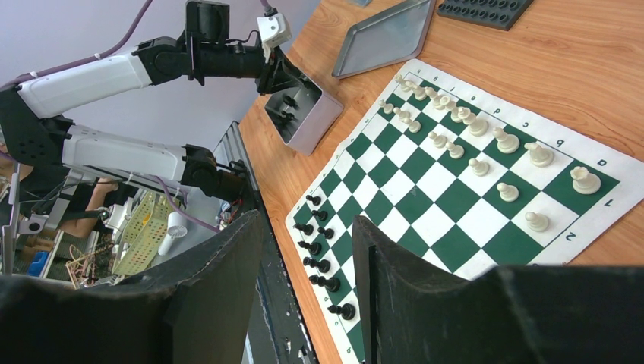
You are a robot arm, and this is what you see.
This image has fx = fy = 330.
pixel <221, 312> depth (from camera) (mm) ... 90
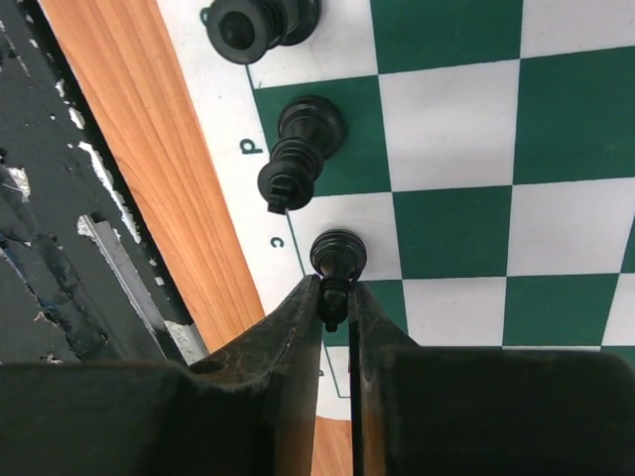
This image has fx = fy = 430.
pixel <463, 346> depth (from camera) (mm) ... 171
